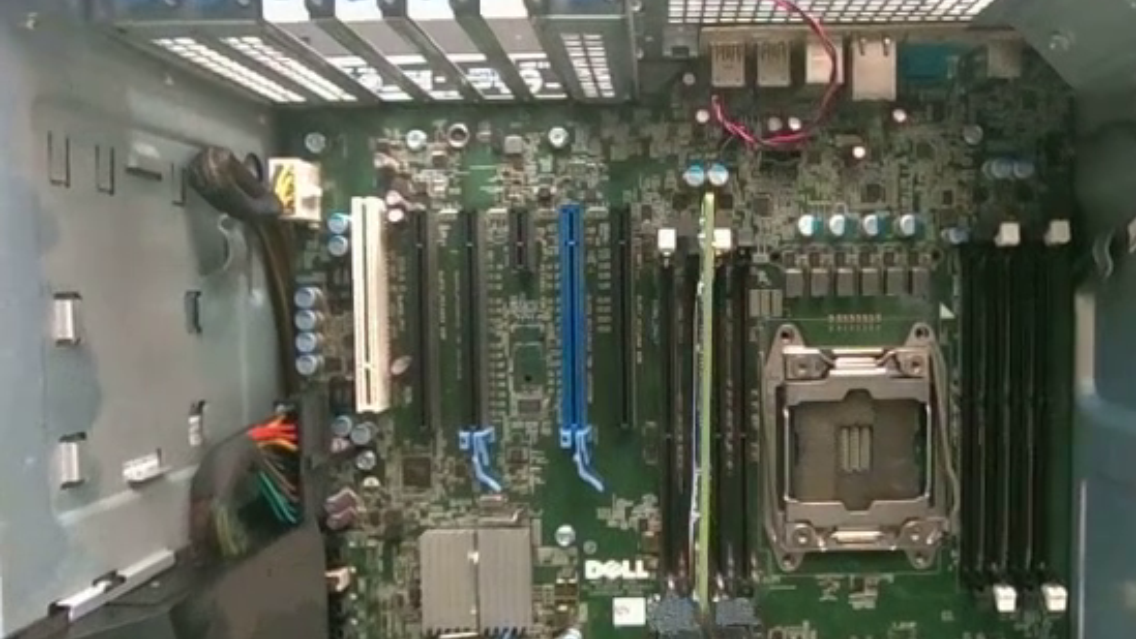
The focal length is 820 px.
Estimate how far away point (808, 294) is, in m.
0.34
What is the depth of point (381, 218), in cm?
32.9
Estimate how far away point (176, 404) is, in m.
0.27
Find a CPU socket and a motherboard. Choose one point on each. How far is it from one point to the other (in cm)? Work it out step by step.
CPU socket: pixel (853, 427), depth ≈ 33.6 cm
Motherboard: pixel (636, 358), depth ≈ 33.6 cm
Offset across the image ≈ 9.4 cm
Depth offset = 33.6 - 33.6 = 0.0 cm
Total distance = sqrt(offset across the image^2 + depth offset^2) = sqrt(9.4^2 + 0.0^2) = 9.4 cm
